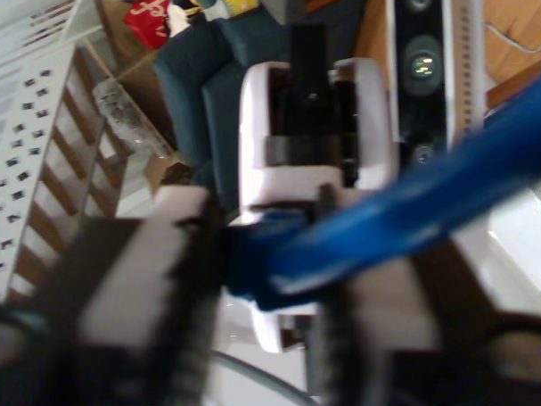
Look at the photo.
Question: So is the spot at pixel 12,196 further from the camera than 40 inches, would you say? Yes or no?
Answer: yes

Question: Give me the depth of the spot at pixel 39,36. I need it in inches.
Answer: Roughly 101.5 inches from the viewpoint.

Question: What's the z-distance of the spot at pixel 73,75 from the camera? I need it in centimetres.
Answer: It's about 263.2 centimetres away.

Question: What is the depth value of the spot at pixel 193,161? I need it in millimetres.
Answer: About 2126 millimetres.

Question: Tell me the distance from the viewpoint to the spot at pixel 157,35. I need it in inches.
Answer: That's 96.0 inches.

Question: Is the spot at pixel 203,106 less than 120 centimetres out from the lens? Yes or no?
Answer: no

